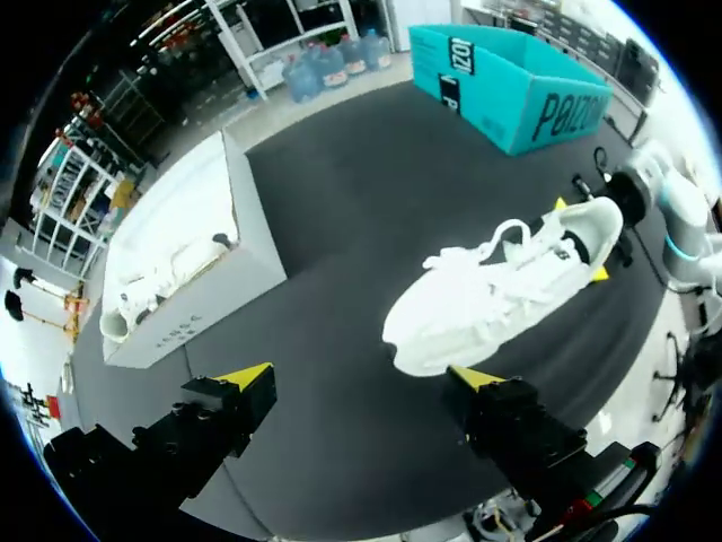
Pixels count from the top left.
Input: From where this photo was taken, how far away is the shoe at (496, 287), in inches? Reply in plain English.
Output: The estimated depth of the shoe at (496, 287) from the camera is 6.9 inches.
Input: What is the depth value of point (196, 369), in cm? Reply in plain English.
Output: Point (196, 369) is at a depth of 27.5 centimeters.
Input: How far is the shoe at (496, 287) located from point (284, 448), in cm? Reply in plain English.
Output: The distance of the shoe at (496, 287) from point (284, 448) is about 29.2 centimeters.
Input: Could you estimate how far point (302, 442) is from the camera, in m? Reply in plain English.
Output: Along the camera's viewing axis, point (302, 442) is 0.226 meters out.
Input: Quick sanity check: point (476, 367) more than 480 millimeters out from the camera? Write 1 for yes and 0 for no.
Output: 0
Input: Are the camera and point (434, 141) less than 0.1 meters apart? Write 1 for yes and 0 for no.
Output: 0
